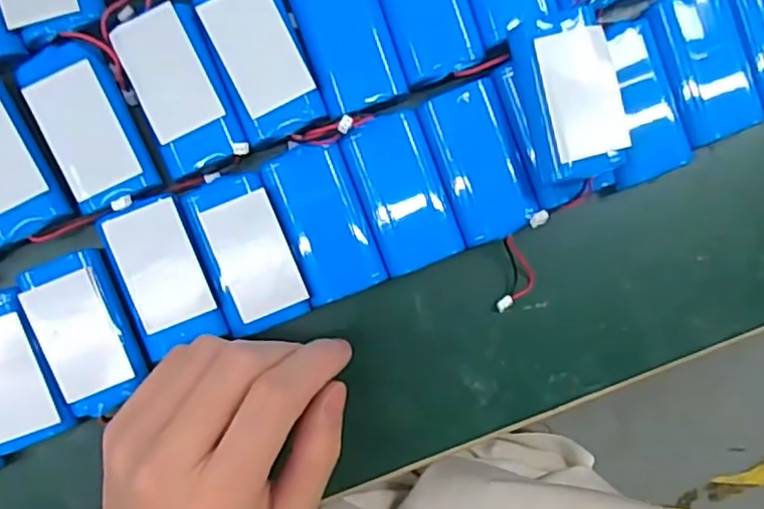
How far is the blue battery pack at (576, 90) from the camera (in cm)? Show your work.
Endpoints: (554, 23), (590, 179)
True size ~ 6.9 cm
Size in the image = sqrt((590 - 554)**2 + (179 - 23)**2) = 160 px
Focal length ~ 680 px
Depth = focal length * true size / size in the image = 680 * 6.9 / 160 = 29.3 cm
